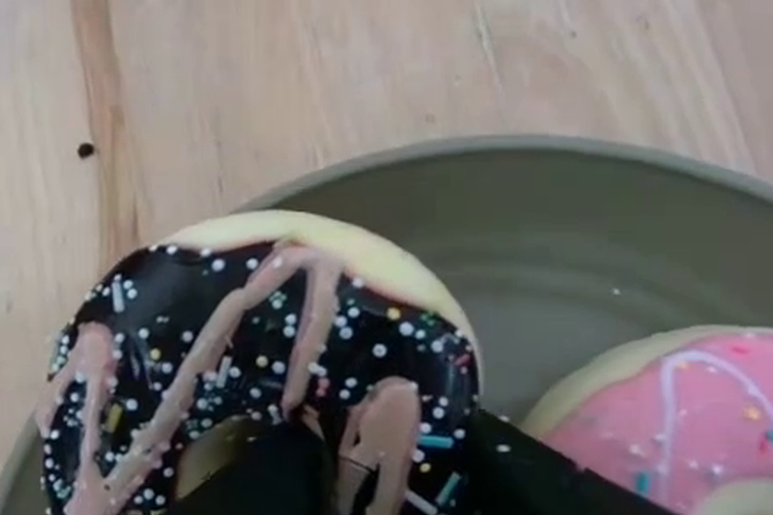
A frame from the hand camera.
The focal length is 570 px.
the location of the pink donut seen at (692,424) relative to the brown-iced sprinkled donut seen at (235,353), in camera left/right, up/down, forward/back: 60mm right, 8mm down and 11mm back
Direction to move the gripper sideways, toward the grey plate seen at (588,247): right.
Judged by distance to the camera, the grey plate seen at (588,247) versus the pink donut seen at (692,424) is farther.
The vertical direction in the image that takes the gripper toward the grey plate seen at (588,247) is up.
